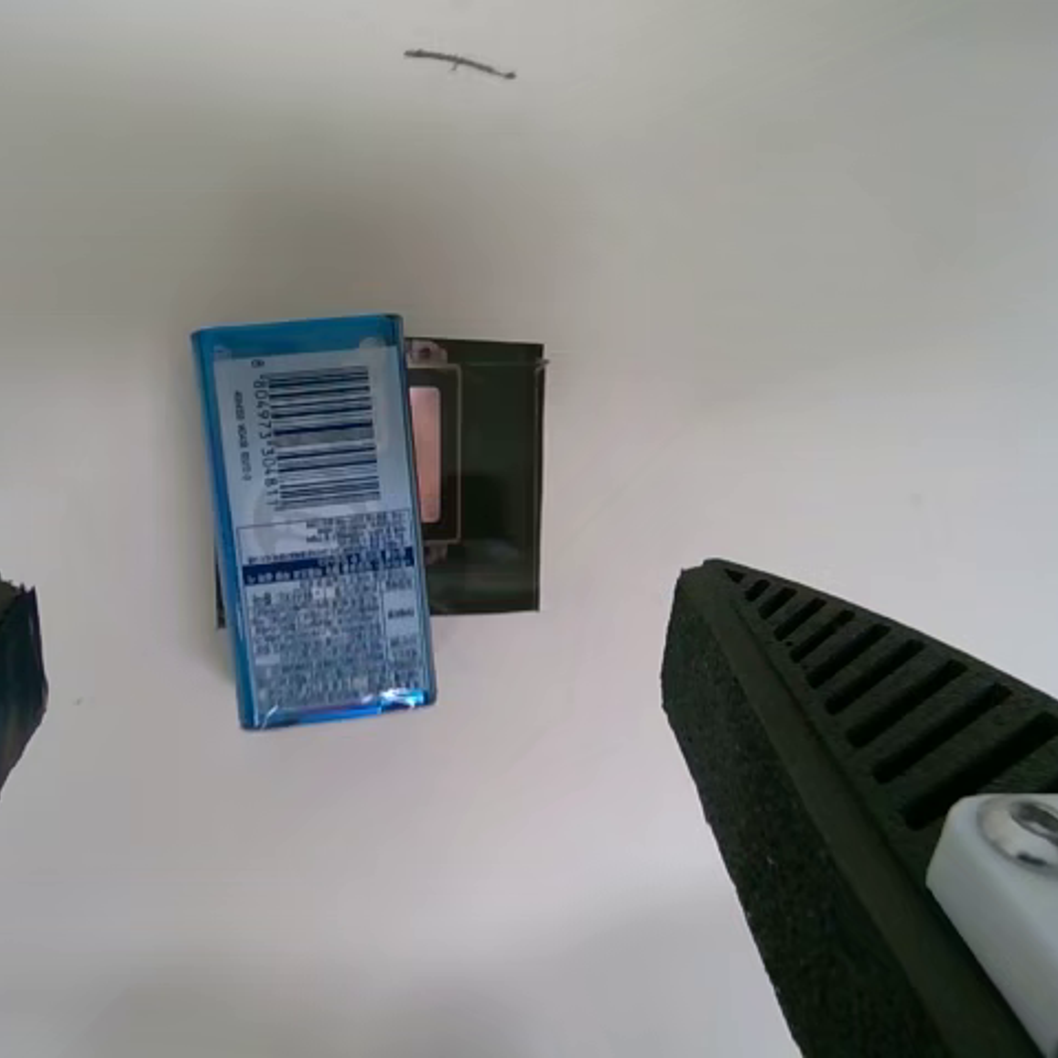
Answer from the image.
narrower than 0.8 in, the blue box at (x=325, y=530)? No.
